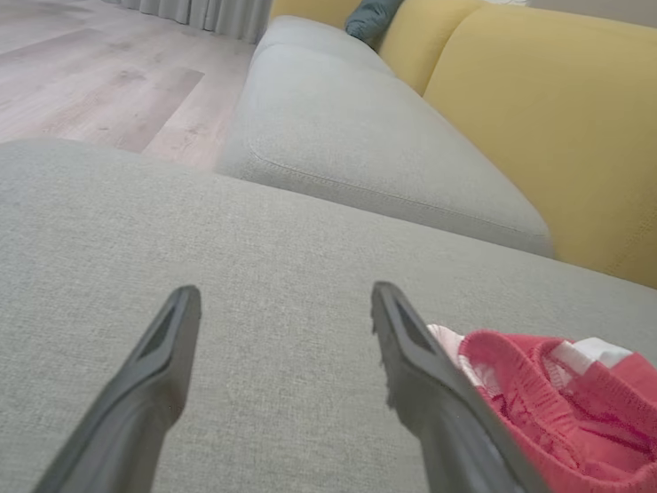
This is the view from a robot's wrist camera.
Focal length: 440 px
Q: Could you check if the spot at pixel (360, 310) is closer to the camera than 30 inches?
A: Yes
Q: Which has the larger depth value, the spot at pixel (80, 363) or the spot at pixel (132, 128)?
A: The spot at pixel (132, 128)
Q: Camera-to-spot at pixel (632, 330) range, in inches?
A: 16.2 inches
Q: The spot at pixel (360, 310) is how far from the spot at pixel (601, 475), in inches?
A: 6.1 inches
Q: Please tell me whether the spot at pixel (35, 126) or the spot at pixel (632, 155) is farther from the camera.
A: The spot at pixel (35, 126)
